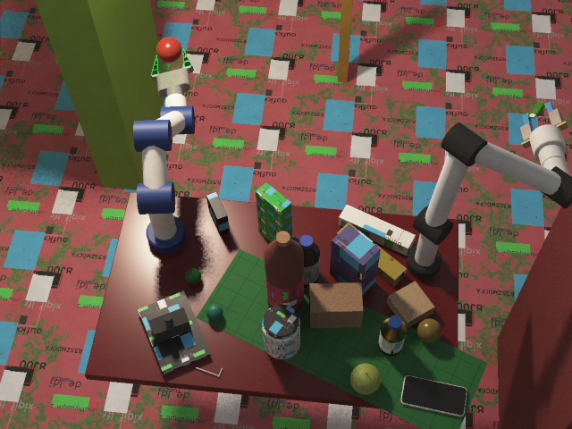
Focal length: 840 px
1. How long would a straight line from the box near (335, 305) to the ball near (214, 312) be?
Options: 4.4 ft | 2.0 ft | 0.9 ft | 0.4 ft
0.9 ft
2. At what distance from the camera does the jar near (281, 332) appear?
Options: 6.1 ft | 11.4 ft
6.1 ft
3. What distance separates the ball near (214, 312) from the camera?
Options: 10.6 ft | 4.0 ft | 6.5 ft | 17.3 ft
6.5 ft
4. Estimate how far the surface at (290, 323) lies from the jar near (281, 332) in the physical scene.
0.1 ft
